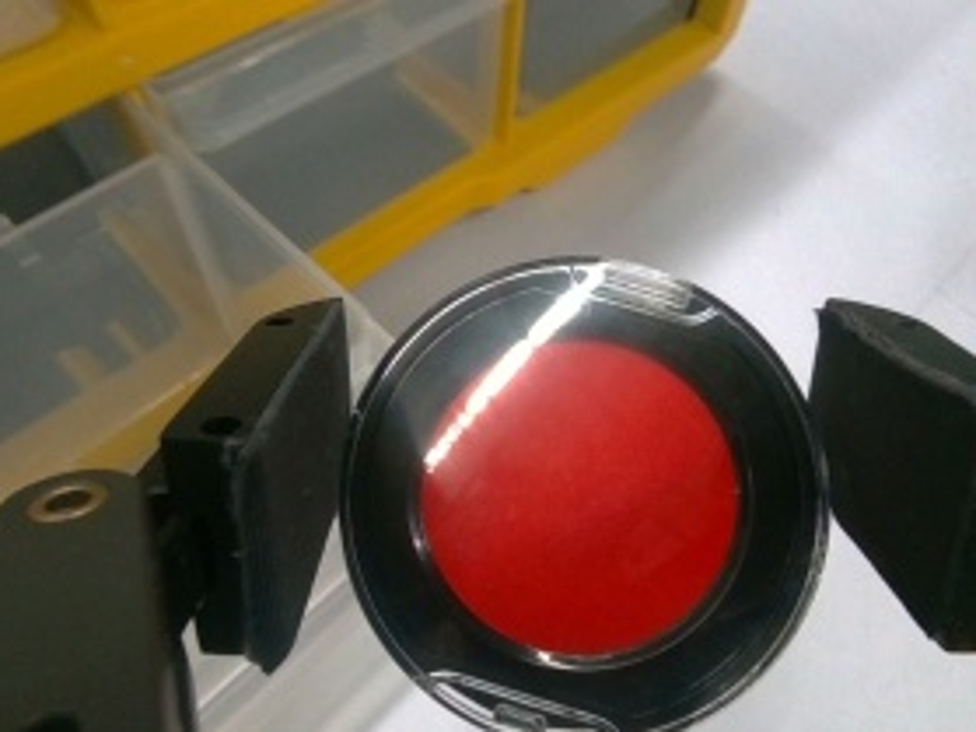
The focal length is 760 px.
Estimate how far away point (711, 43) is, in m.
0.33
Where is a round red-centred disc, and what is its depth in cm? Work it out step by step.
Pixel: (578, 474)
Endpoints: (421, 499), (736, 499)
Size in pixels = 736 − 421 = 315 px
Physical size ≈ 3.5 cm
Distance from the camera = focal length × physical size ÷ size in pixels = 760 × 3.5 ÷ 315 = 8.4 cm
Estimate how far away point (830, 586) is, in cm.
23.6
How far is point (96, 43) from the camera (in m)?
0.15
